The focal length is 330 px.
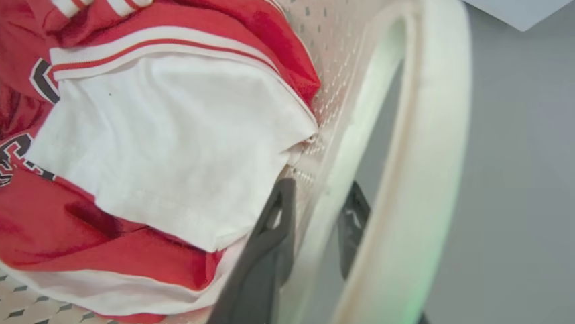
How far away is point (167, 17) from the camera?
7.69 inches

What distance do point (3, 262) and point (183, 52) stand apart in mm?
156

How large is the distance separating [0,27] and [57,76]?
2.60 inches

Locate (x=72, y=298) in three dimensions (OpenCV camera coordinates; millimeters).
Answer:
(-117, 74, 183)

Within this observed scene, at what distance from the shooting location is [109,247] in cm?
19.1

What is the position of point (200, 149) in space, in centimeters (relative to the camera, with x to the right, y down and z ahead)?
(-4.9, -0.7, 19.2)

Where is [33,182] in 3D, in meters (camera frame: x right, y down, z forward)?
(-0.148, 0.012, 0.199)

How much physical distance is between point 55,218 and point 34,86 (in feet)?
0.27

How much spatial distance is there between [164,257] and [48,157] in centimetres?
8.5

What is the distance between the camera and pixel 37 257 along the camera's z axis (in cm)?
19.1

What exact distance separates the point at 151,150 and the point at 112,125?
26 mm

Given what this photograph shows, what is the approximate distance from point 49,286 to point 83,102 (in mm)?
104

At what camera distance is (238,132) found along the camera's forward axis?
192mm

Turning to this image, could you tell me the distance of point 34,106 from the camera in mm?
214

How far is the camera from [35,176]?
0.656 ft

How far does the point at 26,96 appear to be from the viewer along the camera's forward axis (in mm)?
214

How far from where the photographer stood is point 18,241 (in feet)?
0.63

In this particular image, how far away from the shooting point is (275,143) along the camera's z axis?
0.19 meters
